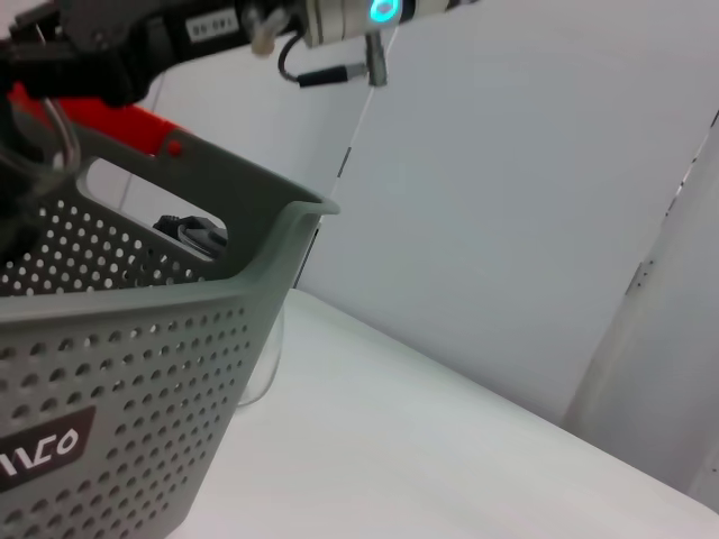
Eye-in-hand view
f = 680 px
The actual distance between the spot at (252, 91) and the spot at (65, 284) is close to thirty-four centimetres.
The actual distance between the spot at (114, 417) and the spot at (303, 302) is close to sixty-seven centimetres.
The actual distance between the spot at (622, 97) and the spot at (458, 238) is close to twenty-six centimetres.
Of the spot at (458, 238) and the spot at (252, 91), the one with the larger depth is the spot at (458, 238).
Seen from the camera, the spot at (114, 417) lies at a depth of twenty-five centimetres.
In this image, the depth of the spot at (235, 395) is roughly thirty-four centimetres.
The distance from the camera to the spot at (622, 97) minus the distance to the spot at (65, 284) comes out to forty-one centimetres.
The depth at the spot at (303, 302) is ninety-one centimetres.
